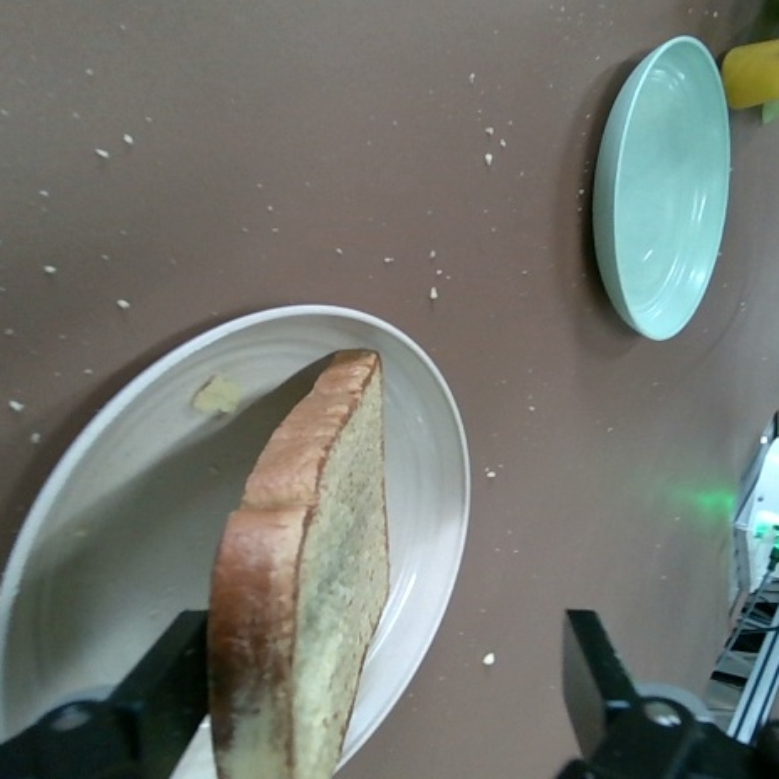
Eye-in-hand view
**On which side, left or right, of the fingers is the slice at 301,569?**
Left

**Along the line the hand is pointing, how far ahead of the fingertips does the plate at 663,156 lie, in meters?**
0.325 m

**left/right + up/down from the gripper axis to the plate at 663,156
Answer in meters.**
0.178 m to the right, then 0.199 m up

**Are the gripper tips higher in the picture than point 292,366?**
No

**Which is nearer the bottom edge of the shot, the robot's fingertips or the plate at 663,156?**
The robot's fingertips

